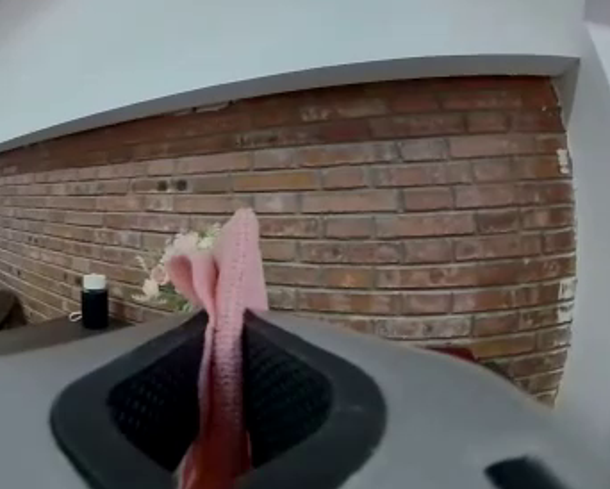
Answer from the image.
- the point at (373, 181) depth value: 64.1 cm.
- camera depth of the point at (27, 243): 82.6 cm.
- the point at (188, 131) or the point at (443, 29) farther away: The point at (188, 131).
